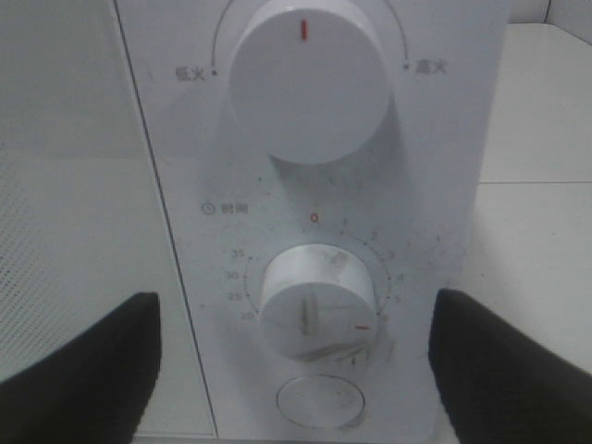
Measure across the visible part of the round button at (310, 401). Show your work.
Real size ≈ 3.5 cm
Endpoints: (277, 401), (363, 401)
Size in the image = 363 - 277 = 86 px
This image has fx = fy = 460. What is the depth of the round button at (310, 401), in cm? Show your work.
Depth = focal length × real size / size in the image = 460 × 3.5 / 86 = 18.7 cm
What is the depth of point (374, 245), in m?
0.15
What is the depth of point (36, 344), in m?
0.18
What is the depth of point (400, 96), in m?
0.12
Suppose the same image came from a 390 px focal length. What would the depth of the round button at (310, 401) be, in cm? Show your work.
Depth = focal length × real size / size in the image = 390 × 3.5 / 86 = 15.9 cm
